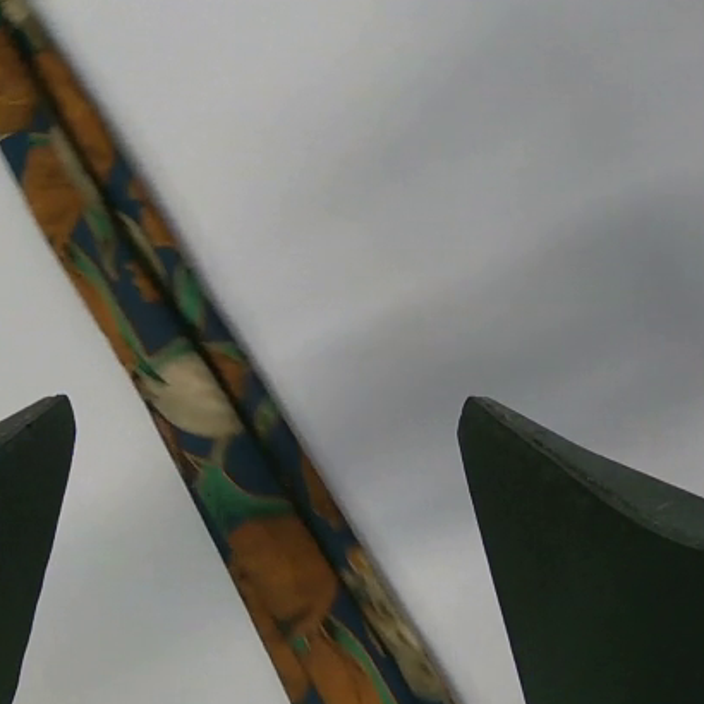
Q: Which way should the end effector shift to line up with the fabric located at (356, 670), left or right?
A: right
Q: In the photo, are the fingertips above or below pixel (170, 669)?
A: above
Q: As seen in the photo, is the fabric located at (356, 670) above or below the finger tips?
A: below
